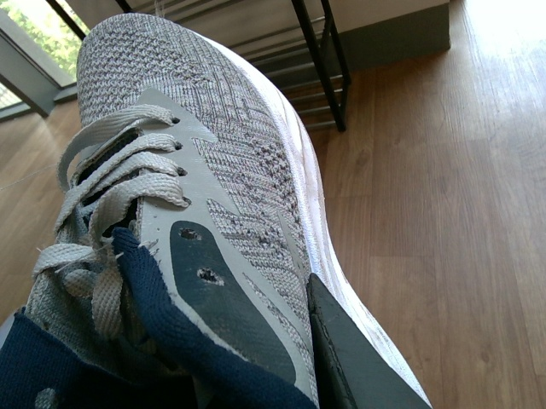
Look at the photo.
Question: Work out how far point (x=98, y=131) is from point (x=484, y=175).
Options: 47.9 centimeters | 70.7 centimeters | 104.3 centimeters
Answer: 70.7 centimeters

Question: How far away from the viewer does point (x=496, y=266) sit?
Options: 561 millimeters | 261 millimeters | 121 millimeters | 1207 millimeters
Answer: 561 millimeters

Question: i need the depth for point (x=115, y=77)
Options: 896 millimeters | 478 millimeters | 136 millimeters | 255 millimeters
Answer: 136 millimeters

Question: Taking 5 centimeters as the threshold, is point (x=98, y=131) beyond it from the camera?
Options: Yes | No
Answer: Yes

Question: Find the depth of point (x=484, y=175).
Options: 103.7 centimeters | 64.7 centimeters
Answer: 64.7 centimeters

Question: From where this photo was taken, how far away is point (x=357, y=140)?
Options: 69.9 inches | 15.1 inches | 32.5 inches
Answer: 32.5 inches

